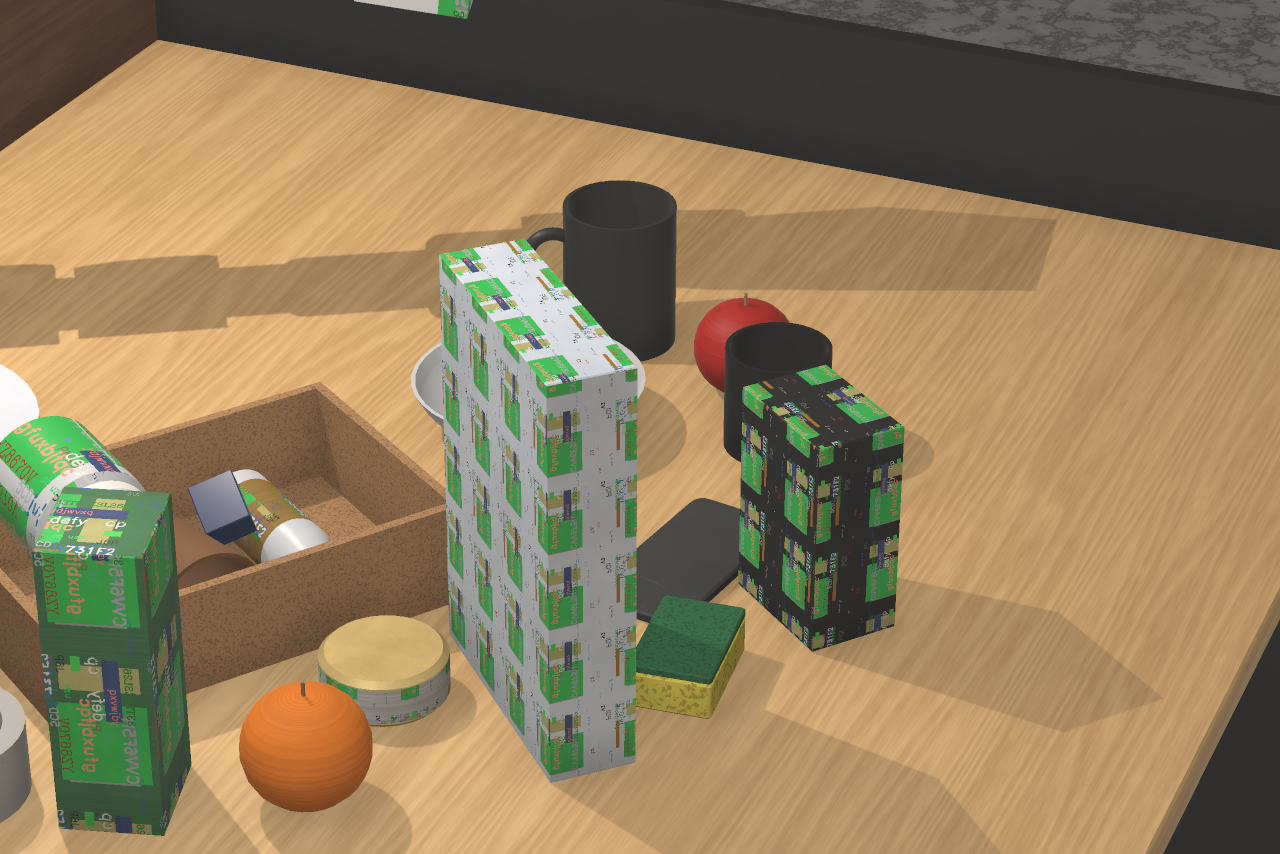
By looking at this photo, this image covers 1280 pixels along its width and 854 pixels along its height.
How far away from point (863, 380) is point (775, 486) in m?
0.352

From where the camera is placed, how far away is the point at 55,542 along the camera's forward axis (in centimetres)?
198.6

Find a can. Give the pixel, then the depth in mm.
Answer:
[388, 667], 2170 mm

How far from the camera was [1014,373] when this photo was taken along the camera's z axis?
2584mm

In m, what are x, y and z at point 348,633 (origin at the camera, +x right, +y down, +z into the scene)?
(-0.189, 0.134, 2.204)

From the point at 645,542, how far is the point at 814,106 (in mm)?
649

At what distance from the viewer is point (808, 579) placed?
87.78 inches

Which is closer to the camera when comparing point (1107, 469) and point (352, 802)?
point (352, 802)

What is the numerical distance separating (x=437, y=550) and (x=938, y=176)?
0.764 m

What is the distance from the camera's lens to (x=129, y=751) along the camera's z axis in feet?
6.700

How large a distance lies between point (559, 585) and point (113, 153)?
1009mm

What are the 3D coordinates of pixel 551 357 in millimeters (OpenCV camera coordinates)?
(-52, -41, 2009)

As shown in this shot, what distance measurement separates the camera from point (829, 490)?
219.3 cm

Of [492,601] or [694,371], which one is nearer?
[492,601]

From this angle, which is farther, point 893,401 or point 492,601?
point 893,401

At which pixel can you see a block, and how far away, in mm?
(222, 508), 2273 mm

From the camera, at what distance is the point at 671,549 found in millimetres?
2346

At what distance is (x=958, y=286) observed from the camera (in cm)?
270.8

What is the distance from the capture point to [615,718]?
2117 millimetres
